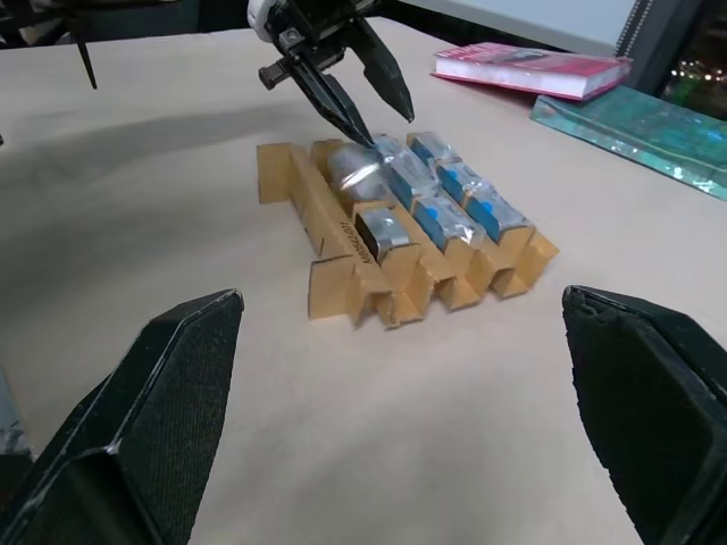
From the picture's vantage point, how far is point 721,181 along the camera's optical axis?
18.89 inches

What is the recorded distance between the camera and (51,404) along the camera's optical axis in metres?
0.221

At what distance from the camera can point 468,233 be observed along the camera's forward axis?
0.292 meters

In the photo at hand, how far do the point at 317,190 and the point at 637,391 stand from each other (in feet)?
0.910

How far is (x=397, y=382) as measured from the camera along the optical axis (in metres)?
0.253

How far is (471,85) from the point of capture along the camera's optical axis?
2.135 ft

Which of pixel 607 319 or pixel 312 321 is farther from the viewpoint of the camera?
pixel 312 321

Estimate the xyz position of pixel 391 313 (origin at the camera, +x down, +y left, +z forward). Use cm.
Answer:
(2.6, -2.1, 27.4)

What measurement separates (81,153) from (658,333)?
445mm

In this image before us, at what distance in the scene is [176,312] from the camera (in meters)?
0.081

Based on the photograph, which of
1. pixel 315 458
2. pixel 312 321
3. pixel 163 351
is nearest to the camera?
pixel 163 351

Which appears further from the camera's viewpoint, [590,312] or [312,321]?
[312,321]

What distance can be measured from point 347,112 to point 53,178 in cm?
24.2

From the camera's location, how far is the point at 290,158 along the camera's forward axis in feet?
1.155

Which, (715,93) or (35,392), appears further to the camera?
(715,93)

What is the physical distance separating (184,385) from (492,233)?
0.897 ft

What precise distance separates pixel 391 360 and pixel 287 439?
7.7 centimetres

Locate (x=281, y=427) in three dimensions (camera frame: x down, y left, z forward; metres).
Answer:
(0.078, 0.037, 0.224)

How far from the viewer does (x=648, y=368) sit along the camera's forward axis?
0.226ft

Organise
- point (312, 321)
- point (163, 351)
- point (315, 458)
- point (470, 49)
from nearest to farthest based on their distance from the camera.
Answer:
point (163, 351), point (315, 458), point (312, 321), point (470, 49)

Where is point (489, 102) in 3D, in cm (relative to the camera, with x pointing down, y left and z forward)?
(-23.0, -18.1, 60.9)

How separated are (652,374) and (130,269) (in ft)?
0.976

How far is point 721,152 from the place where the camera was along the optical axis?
50.5 centimetres
